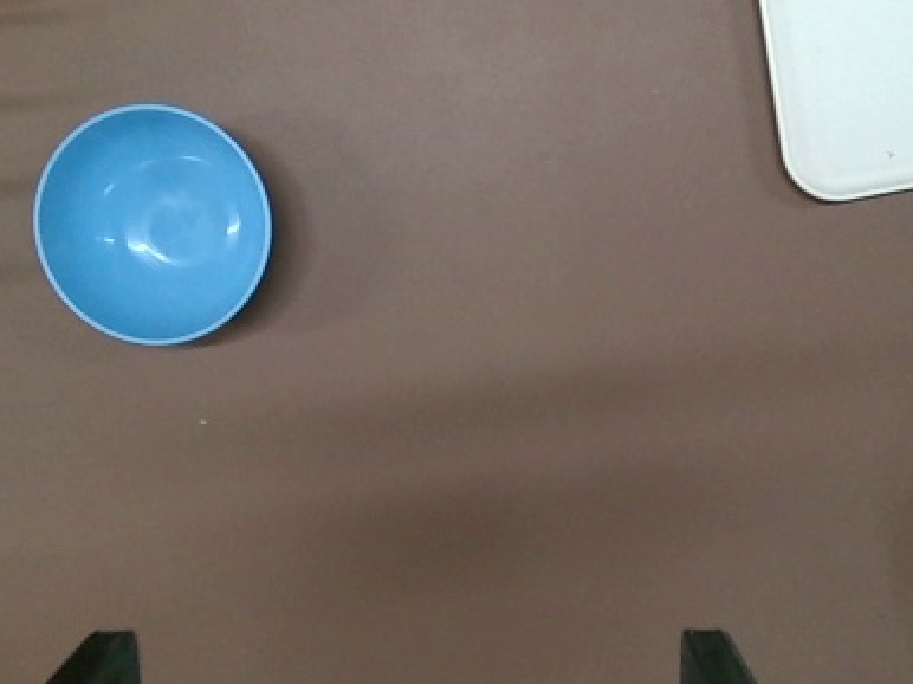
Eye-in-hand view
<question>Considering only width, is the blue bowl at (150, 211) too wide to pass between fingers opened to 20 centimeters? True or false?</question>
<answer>False.</answer>
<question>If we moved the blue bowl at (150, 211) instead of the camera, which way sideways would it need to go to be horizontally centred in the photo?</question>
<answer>right</answer>
